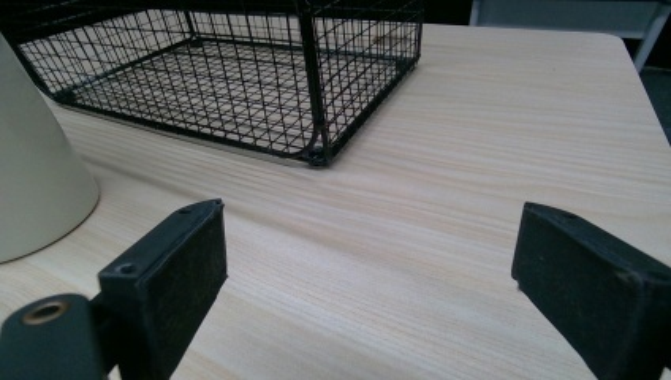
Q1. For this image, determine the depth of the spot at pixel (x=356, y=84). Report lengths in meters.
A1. The camera is 0.332 meters from the spot at pixel (x=356, y=84).

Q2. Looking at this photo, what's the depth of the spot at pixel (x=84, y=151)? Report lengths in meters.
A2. It's 0.273 meters away.

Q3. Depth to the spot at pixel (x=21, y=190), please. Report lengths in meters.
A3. The spot at pixel (x=21, y=190) sits about 0.171 meters away.

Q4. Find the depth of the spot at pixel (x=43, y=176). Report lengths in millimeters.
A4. I'd say 178 millimeters.

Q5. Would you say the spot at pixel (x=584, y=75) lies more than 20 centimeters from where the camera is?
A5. yes

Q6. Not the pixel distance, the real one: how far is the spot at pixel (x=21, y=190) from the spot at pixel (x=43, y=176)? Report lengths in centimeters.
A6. Roughly 1.1 centimeters.

